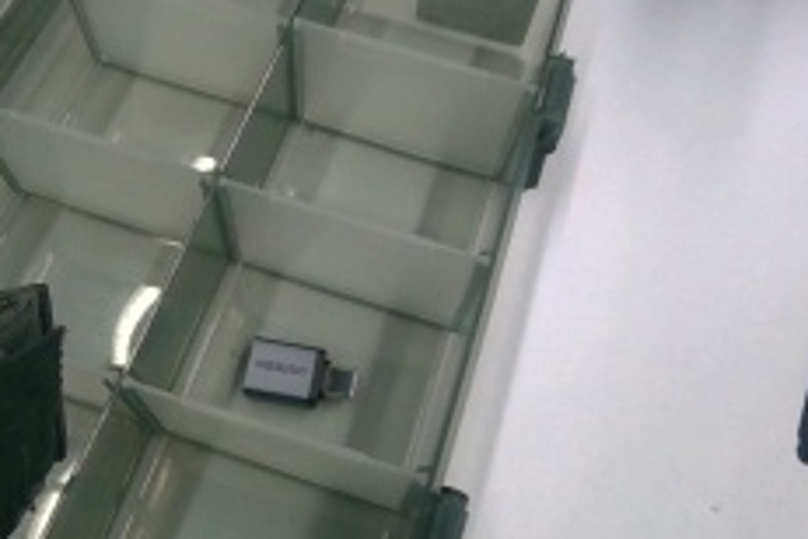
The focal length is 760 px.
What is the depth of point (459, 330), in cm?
19.8
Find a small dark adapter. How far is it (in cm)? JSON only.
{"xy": [288, 369], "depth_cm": 18.8}
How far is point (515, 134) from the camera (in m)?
0.197
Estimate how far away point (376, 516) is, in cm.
18.0
